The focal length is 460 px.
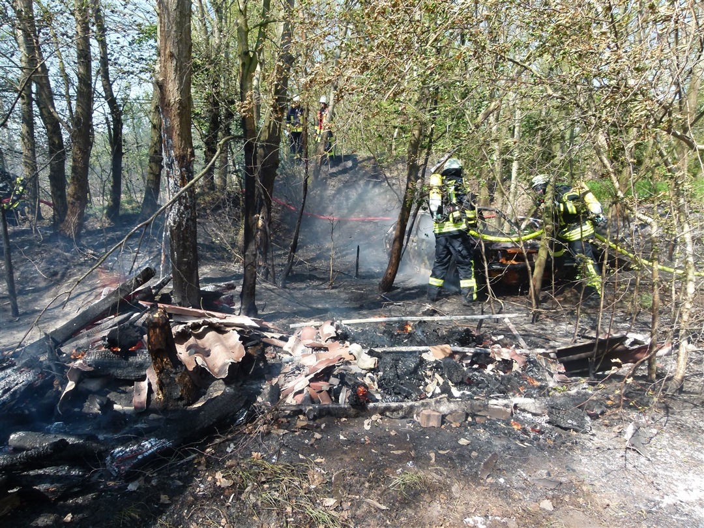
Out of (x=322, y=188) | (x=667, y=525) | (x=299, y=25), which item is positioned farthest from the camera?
(x=322, y=188)

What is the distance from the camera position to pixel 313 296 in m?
8.41

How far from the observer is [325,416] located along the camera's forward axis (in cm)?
442

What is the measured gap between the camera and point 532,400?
181 inches

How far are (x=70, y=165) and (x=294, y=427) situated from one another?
9.19 metres

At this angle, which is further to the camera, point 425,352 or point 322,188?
point 322,188

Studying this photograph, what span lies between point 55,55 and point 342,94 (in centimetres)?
697

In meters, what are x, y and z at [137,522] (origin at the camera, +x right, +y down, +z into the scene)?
(-1.46, 1.76, 3.15)

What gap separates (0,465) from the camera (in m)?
3.28

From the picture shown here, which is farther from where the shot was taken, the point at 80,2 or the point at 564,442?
the point at 80,2

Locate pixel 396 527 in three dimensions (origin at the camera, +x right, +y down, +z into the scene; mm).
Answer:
(302, 1804, 3174)

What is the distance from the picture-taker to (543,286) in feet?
25.1

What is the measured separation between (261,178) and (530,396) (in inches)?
193

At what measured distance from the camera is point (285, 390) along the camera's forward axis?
15.7 ft

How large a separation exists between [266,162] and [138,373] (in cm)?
370

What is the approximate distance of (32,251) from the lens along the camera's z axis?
945 centimetres

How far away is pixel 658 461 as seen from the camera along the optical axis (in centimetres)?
383

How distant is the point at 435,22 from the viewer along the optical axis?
5.32m

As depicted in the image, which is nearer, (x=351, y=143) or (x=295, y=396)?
(x=295, y=396)

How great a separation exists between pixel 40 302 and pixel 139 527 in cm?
636

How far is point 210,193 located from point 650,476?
10.3 meters

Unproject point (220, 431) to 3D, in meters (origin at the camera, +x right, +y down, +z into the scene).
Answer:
(-1.17, 1.49, 4.13)

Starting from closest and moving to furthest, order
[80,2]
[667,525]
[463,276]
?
[667,525] < [463,276] < [80,2]
